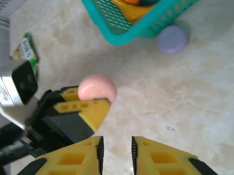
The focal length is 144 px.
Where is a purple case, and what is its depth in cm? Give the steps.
Position in the image: (172, 39)
Endpoints: (162, 30), (183, 48)
Apparent size = sqrt((183 - 162)^2 + (48 - 30)^2) = 28 px
True size ≈ 4.7 cm
Depth = focal length * true size / apparent size = 144 * 4.7 / 28 = 24.2 cm
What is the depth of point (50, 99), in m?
0.20
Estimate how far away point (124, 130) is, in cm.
29.9
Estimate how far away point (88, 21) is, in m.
0.37
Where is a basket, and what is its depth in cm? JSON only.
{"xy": [120, 34], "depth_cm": 18.8}
